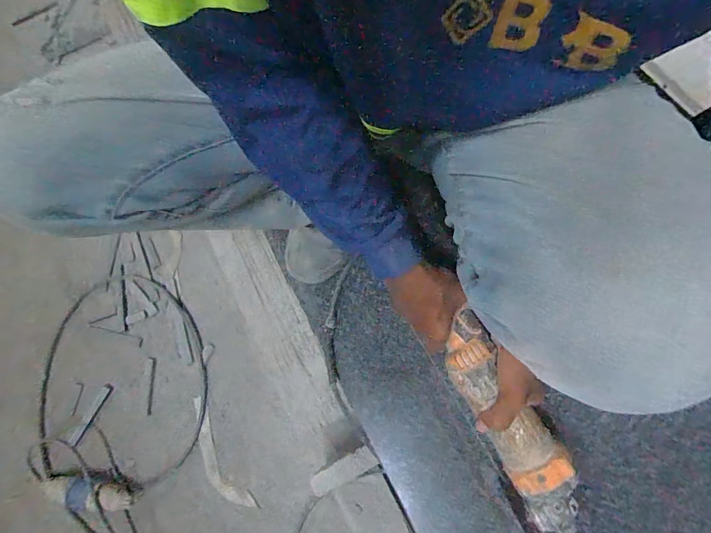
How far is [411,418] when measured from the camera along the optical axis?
1.811ft

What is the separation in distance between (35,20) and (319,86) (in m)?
0.223

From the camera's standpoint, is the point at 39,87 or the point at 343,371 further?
the point at 343,371

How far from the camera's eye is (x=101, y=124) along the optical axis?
12.42 inches

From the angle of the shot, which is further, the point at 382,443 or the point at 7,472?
the point at 7,472

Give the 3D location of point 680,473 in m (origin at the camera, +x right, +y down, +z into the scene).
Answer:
(0.418, 0.266, 0.485)

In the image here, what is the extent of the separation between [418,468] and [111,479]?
55.0 cm

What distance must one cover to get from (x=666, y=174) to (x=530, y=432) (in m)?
0.335

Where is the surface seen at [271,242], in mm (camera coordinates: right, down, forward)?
(-147, -43, 661)

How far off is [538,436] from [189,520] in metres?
0.618

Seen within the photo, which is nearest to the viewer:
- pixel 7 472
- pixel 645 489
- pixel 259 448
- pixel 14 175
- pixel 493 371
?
pixel 14 175

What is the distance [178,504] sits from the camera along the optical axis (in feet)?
2.223

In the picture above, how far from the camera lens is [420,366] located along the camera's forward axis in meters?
0.572

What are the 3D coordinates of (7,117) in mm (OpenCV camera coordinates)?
(-253, -108, 274)

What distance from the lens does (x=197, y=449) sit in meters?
0.701

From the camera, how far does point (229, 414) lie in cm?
71.6

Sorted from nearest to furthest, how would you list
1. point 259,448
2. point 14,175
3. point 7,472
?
point 14,175 → point 259,448 → point 7,472

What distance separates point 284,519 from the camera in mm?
660

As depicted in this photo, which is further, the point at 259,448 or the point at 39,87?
the point at 259,448

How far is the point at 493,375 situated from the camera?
434mm

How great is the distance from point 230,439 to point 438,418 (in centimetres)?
40.2

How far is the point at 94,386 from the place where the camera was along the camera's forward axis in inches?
29.41

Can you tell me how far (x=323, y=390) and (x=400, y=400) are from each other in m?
0.121
